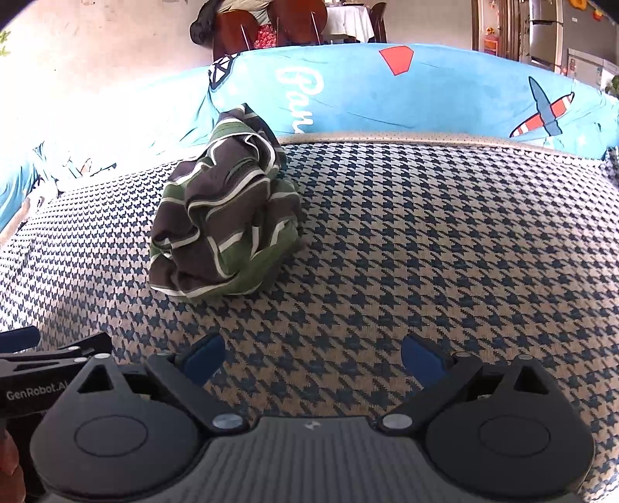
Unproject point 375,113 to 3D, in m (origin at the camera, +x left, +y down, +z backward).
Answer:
(-0.115, -0.282, -0.460)

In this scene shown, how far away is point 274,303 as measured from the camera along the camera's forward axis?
10.61 inches

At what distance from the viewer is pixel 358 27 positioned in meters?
1.442

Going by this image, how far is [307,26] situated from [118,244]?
1701 millimetres

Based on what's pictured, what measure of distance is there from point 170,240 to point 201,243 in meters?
0.033

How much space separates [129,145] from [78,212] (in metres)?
0.205

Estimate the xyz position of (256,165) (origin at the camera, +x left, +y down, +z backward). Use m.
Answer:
(0.053, -0.100, -0.265)

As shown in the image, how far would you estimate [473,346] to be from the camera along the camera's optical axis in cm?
20.8

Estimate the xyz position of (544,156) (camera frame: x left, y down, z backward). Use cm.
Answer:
(-44.7, -21.5, -38.7)

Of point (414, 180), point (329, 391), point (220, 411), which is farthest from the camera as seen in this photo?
point (414, 180)

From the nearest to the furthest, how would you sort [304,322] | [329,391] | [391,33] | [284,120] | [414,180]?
[329,391] → [304,322] → [414,180] → [284,120] → [391,33]

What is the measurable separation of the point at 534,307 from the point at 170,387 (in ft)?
0.962

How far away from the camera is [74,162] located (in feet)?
1.972

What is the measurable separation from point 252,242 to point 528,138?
55.9 cm

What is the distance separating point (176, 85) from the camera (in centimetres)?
47.6

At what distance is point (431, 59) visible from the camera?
38.7 cm

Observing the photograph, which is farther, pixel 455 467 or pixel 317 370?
pixel 317 370

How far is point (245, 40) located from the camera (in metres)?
1.389

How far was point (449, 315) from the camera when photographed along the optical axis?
23.3 cm

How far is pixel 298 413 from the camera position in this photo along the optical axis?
0.195 m

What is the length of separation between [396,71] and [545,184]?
12.63 inches

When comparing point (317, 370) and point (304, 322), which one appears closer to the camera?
point (317, 370)

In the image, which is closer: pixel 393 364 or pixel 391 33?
pixel 393 364
